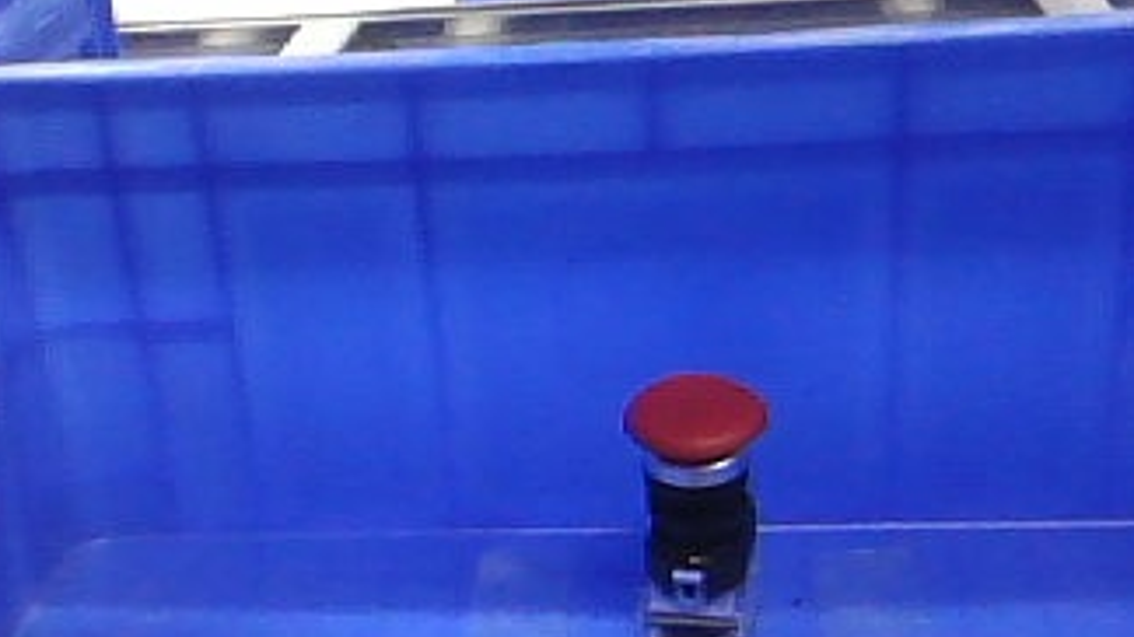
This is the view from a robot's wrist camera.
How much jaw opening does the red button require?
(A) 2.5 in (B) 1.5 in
B
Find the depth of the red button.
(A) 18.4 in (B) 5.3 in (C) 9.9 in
A
